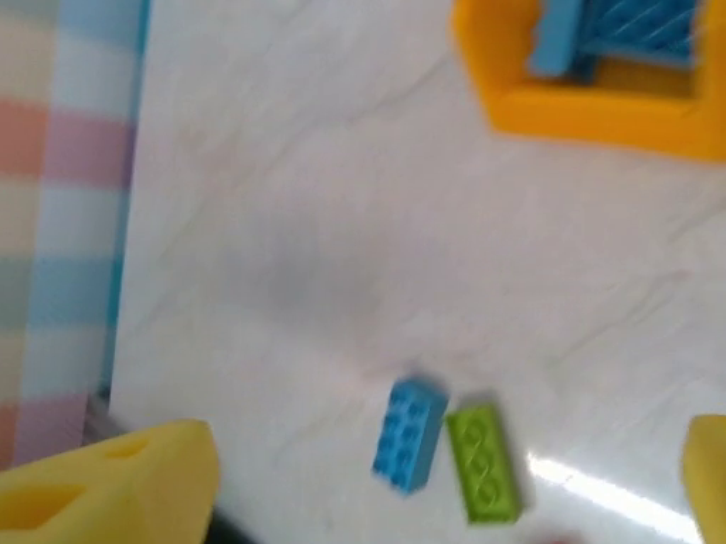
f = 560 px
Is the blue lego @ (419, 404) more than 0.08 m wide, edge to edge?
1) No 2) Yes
1) No
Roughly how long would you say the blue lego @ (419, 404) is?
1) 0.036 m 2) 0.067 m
2) 0.067 m
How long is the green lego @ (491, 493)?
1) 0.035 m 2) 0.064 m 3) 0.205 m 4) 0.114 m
2) 0.064 m
